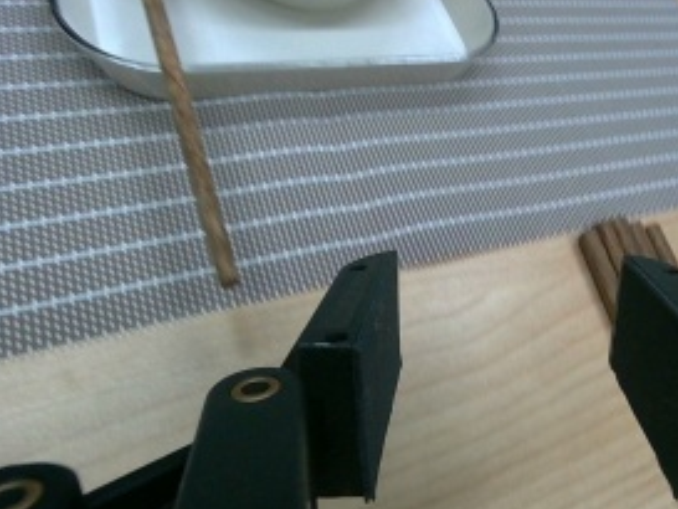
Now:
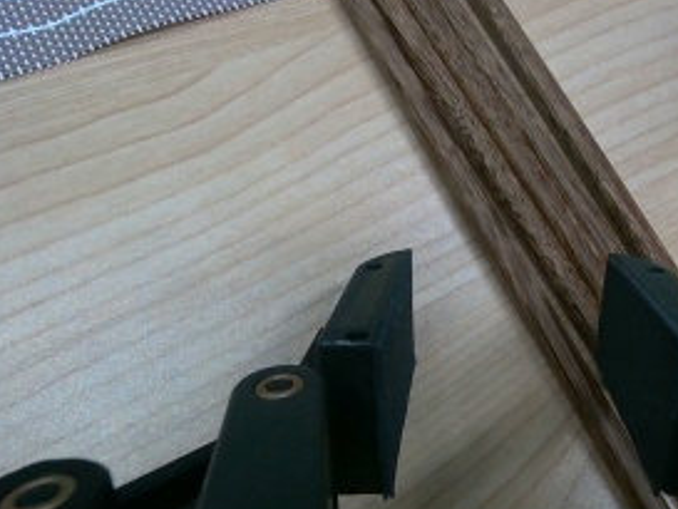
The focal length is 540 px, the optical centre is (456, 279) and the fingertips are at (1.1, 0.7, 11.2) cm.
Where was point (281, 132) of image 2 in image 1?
[534, 360]
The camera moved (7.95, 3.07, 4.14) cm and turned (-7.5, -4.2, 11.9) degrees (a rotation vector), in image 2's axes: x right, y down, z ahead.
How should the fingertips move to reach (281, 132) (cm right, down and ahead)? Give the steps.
In image 1: (534, 360)
Lens distortion: small
Corrected for the turn = (534, 360) rotated by (7.5, 4.2, -11.9) degrees = (582, 268)
Shift in x = 582 − 281 = 301 px
Pixels from centre = 582 − 456 = 126 px
Depth = (focal length × move right − pixels from centre × move ahead) / shift = (540 × 7.95 − 126 × 4.14) / 301 = (4293 − 521.64) / 301 = 3771.36 / 301 = 12.5 cm
Right of the camera = (x − centre x) × depth / focal length = (281 − 456) × 12.5 / 540 = -4.1 cm
Down from the camera = (y − centre y) × depth / focal length = (132 − 279) × 12.5 / 540 = -3.4 cm
From the fingertips = (right, down, depth) − fingertips = (-4.1, -3.4, 12.5) − (1.1, 0.7, 11.2) = (-5.2, -4.1, 1.3) cm
Would the fingertips close on that exact spot? no
